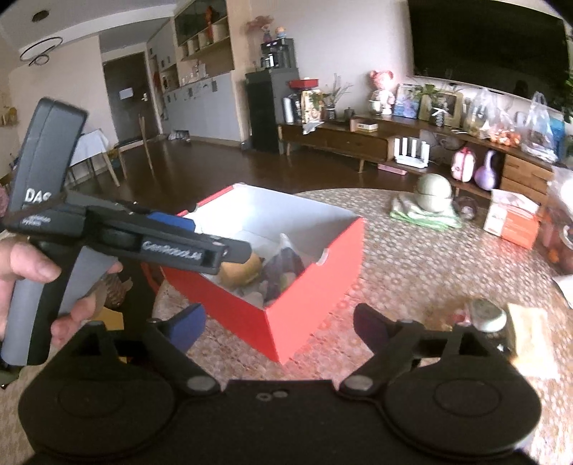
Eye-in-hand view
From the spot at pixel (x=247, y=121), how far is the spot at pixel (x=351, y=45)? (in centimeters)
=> About 155.1 centimeters.
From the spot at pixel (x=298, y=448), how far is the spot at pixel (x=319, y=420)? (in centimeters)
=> About 0.9 centimeters.
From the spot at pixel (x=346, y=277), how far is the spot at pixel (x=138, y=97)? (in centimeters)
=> About 554.3 centimeters.
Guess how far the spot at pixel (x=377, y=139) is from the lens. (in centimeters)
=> About 174.8 centimeters.
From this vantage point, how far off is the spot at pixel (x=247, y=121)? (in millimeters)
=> About 2900 millimeters.
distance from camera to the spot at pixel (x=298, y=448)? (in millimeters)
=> About 38 millimeters.
